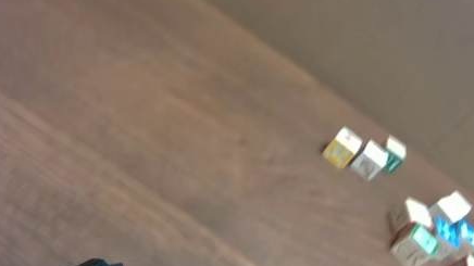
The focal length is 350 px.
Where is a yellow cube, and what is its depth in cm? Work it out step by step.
Location: (341, 150)
Opposite edges: (331, 162), (354, 133)
Apparent size = sqrt((354 - 331)^2 + (162 - 133)^2) = 37 px
True size: about 4.5 cm
Distance = focal length * true size / apparent size = 350 * 4.5 / 37 = 42.6 cm
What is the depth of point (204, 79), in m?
0.40
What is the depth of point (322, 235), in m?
0.33
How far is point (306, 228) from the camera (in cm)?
32.0
